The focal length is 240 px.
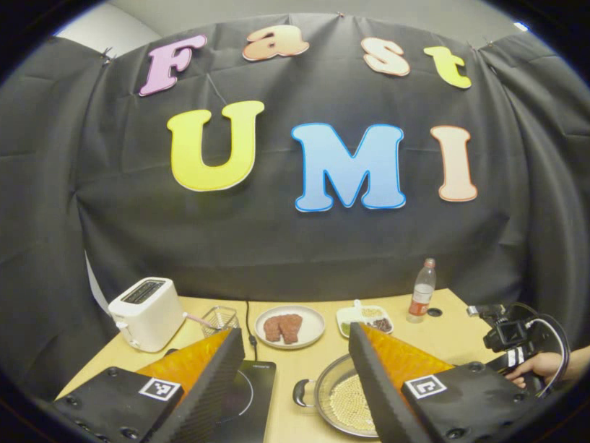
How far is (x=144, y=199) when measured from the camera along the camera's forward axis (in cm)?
74.2

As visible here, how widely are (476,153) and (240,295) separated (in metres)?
1.125

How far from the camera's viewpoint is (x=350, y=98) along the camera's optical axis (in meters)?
0.661

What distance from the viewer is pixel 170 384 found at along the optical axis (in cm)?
6.2

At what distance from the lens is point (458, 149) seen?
2.136 ft

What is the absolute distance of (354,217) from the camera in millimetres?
739

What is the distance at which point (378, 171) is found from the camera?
70.5 centimetres

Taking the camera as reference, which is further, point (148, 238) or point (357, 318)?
point (148, 238)

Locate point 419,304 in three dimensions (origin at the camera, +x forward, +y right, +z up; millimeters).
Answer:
(586, 382, -283)

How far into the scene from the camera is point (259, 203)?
2.438 feet

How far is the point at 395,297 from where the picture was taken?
0.776m

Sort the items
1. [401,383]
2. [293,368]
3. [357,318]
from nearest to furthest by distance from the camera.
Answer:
[401,383]
[293,368]
[357,318]

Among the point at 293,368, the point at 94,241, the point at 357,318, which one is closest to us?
the point at 293,368

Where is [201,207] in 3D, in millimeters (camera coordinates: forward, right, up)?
(749, -321, 59)

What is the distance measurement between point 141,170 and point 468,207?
1.255 m

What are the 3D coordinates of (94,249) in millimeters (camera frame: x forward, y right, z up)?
(786, -957, -141)

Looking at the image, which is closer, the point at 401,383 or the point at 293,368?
the point at 401,383

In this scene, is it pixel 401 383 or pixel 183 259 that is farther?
pixel 183 259

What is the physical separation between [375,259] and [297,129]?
0.561 meters

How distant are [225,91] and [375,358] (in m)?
0.881

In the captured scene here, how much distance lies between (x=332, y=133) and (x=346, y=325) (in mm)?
684

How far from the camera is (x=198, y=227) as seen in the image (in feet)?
2.522

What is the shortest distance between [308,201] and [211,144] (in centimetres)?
40.4
